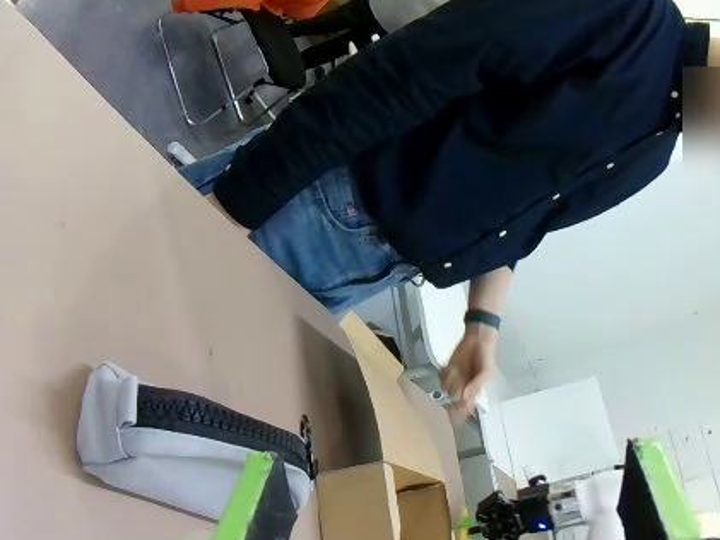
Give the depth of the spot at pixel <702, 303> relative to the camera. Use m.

3.17 meters

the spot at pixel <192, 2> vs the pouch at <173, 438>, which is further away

The spot at pixel <192, 2>

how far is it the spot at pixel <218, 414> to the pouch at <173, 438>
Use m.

0.04 meters

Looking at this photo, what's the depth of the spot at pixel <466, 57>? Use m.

0.67 meters

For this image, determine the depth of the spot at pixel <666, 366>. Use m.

3.28 meters

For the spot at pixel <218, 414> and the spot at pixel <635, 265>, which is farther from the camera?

The spot at pixel <635, 265>

